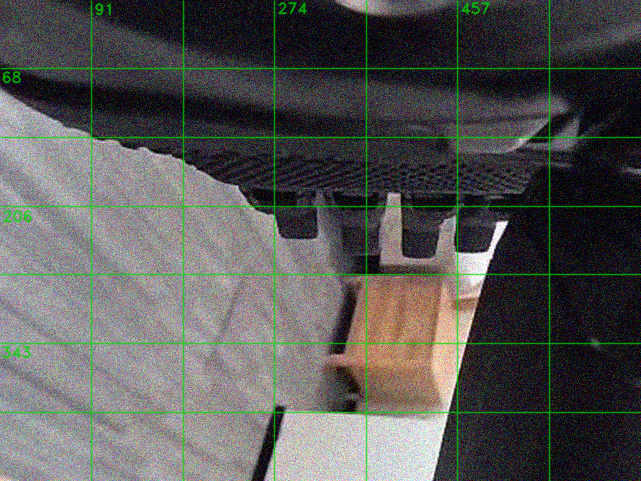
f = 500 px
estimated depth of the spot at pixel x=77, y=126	6.9 centimetres
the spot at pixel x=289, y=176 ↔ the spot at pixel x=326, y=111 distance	2.9 centimetres
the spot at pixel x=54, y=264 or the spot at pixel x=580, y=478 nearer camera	the spot at pixel x=580, y=478
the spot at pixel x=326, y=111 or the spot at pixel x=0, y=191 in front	the spot at pixel x=326, y=111
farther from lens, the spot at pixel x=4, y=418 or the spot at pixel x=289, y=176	the spot at pixel x=4, y=418
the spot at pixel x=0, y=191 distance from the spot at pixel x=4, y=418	34.1 centimetres
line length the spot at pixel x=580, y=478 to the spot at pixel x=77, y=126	7.2 centimetres
